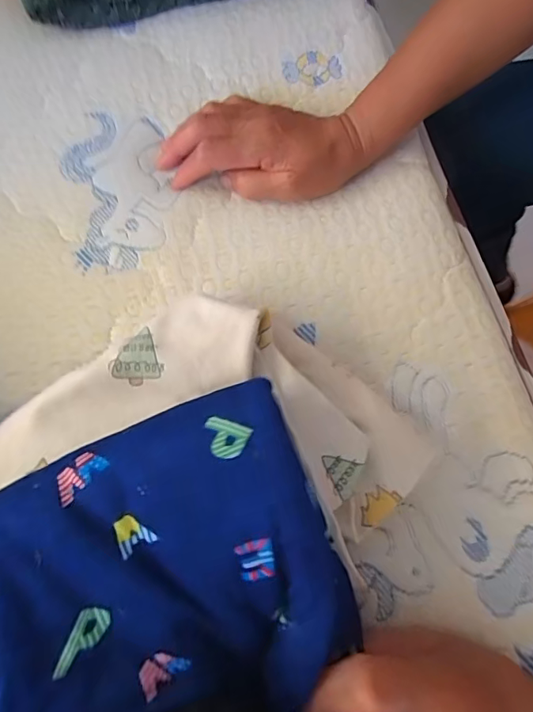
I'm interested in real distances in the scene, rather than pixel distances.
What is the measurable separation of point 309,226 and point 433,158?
0.400ft

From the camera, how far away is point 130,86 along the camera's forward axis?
1.158 ft

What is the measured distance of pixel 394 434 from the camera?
0.309 meters

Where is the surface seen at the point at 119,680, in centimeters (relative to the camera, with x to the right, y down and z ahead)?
(-5.9, 12.3, 22.8)

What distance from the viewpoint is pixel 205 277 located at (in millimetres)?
333

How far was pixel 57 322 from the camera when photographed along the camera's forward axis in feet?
1.079

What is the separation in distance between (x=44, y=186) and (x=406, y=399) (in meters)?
0.303

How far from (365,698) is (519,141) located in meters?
0.465

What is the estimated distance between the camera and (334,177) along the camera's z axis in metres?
0.332

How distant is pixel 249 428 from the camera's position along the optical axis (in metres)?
0.222

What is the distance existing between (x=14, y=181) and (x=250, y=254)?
19.2 centimetres

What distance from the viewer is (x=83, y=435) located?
0.270m

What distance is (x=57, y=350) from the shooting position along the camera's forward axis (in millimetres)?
327

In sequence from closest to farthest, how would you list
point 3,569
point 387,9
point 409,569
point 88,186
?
point 3,569, point 409,569, point 88,186, point 387,9

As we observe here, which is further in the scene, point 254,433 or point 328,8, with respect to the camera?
point 328,8

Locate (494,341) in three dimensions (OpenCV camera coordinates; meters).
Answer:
(0.155, -0.016, 0.330)

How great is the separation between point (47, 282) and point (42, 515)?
6.89 inches

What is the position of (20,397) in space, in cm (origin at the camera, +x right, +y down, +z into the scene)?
(-16.0, 2.1, 32.3)

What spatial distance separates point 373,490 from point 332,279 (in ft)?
0.438

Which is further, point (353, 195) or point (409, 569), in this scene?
point (353, 195)

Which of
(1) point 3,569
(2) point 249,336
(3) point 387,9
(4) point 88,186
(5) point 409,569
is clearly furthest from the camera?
(3) point 387,9

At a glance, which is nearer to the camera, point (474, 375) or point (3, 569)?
point (3, 569)

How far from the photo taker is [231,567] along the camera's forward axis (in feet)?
0.744
